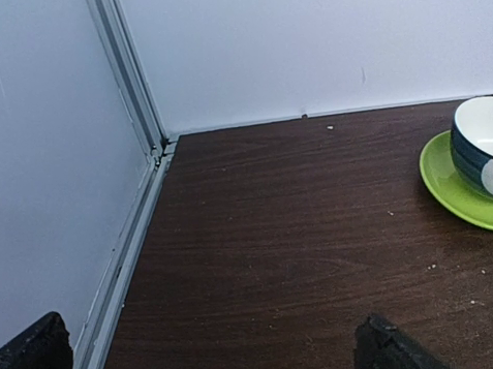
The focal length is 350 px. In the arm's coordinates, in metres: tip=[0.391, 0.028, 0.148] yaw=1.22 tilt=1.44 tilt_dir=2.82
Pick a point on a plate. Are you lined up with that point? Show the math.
Plate: pixel (484, 212)
Spot straight below the gripper: below the image
Offset right in the image ≈ 0.213 m
Offset up in the image ≈ 0.123 m
Image right, in the arm's axes = (cos(yaw), sin(yaw)) = (cos(1.22), sin(1.22)) = (0.344, 0.939)
Image up, in the arm's axes = (-sin(yaw), cos(yaw)) = (-0.939, 0.344)
Move = offset right × image right + offset up × image up = 0.213 × (0.344, 0.939) + 0.123 × (-0.939, 0.344) = (-0.042, 0.242) m
Goal = tip + move = (0.391, 0.028) + (-0.042, 0.242) = (0.349, 0.270) m
Distance to move = √((-0.042)² + 0.242²) = 0.246 m
Lined up (within 0.02 m)? 0.246 ≥ 0.02, so no
